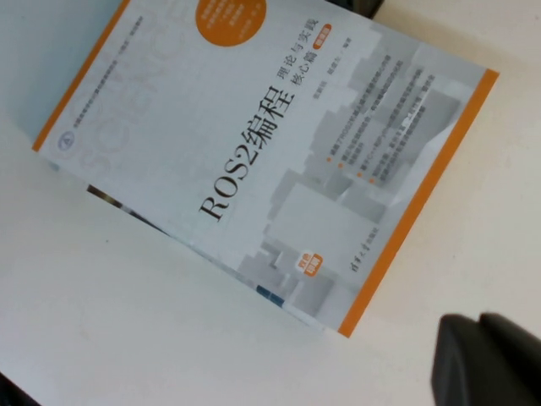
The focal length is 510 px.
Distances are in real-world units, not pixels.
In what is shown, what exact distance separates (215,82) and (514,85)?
0.705 feet

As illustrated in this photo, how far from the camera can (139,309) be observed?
390 millimetres

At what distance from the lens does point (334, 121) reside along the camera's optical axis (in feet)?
1.129

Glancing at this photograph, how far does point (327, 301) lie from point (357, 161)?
9.3 centimetres

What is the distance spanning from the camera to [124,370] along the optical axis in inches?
15.13

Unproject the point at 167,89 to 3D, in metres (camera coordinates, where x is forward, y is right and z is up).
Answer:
(0.377, -0.074, 0.092)

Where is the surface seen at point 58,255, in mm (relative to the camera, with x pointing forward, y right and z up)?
(411, -167, -32)

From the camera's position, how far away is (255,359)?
369 mm

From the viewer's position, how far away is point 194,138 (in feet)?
1.194

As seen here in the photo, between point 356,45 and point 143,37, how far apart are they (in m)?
0.160

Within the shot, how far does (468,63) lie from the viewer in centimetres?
33.4

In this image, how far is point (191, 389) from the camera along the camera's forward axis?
37.4 cm

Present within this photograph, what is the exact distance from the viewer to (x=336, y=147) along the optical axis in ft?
1.117

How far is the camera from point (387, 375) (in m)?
0.353

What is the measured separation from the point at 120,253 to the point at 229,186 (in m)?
0.113

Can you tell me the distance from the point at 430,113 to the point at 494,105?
72 millimetres

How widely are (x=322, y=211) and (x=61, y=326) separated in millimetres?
224

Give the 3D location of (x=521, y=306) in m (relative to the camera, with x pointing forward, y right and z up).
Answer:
(0.346, 0.169, -0.062)
